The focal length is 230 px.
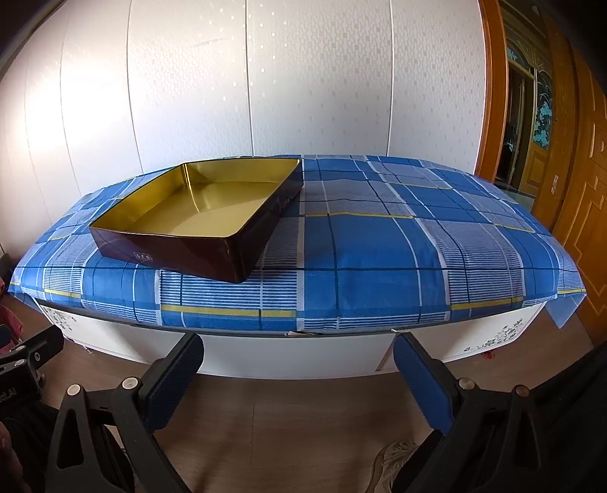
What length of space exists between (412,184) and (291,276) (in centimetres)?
36.0

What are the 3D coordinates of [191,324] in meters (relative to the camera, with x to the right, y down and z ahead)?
(-0.119, 0.069, 0.235)

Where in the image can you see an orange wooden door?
(584, 182)

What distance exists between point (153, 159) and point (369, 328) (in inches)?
30.67

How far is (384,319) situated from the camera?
0.228 metres

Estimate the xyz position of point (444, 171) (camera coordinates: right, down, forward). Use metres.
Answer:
(0.413, -0.255, 0.534)

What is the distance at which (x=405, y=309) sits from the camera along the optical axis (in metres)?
0.224

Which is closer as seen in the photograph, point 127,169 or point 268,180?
point 268,180

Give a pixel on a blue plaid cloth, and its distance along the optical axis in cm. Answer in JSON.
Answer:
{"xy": [372, 243], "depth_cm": 27.3}

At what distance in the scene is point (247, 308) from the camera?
234mm

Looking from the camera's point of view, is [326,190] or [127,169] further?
[127,169]

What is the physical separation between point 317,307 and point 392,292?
81mm

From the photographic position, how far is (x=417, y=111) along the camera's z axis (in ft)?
1.701

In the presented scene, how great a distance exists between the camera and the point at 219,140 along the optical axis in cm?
58.8

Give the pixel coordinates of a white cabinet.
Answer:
[288,358]

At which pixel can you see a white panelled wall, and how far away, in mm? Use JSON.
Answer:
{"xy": [304, 83], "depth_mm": 494}

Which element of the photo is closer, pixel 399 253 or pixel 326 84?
pixel 399 253

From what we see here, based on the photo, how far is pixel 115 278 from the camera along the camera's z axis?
23.9 centimetres

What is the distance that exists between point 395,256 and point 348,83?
53.3 centimetres

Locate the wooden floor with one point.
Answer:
(304, 429)

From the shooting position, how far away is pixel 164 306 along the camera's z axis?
9.16 inches

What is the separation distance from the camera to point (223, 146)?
0.600m
